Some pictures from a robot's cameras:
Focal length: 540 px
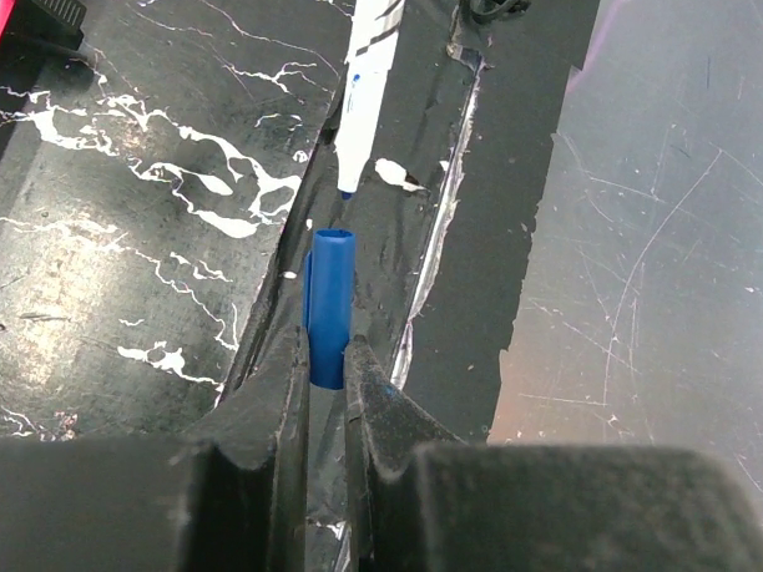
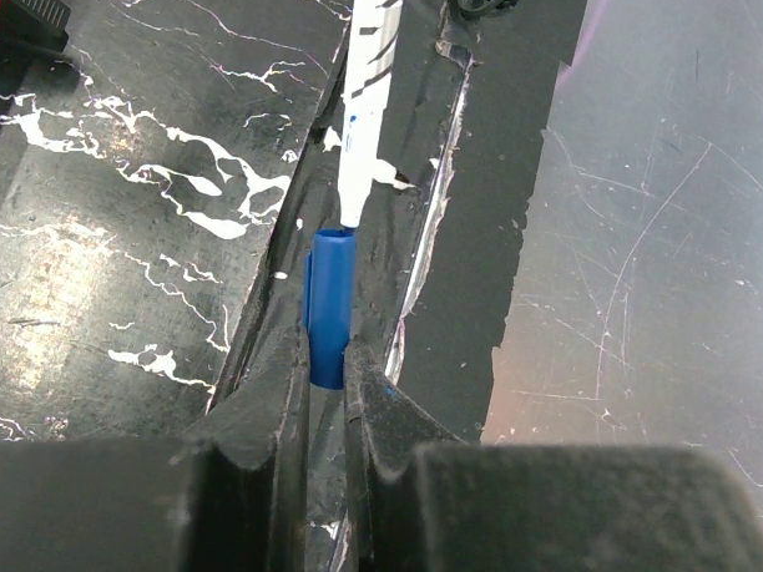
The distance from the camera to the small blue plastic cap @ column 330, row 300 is 0.136 m.
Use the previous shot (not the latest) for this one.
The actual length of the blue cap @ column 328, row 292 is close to 0.040 m.
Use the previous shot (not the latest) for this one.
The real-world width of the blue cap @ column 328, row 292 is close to 0.012 m.
